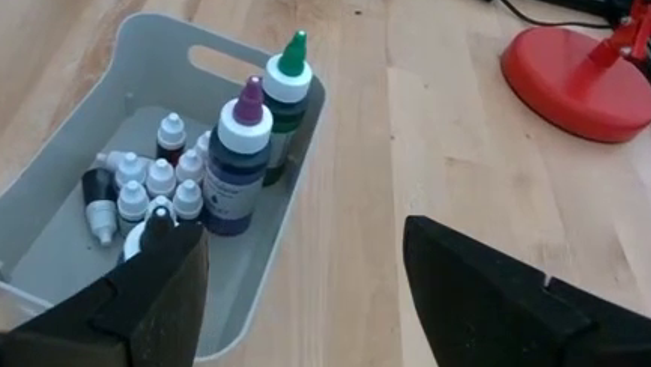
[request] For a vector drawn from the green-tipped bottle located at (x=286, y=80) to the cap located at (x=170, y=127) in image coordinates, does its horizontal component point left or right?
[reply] Left.
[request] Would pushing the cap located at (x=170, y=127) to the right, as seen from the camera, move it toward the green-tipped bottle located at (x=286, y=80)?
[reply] Yes.
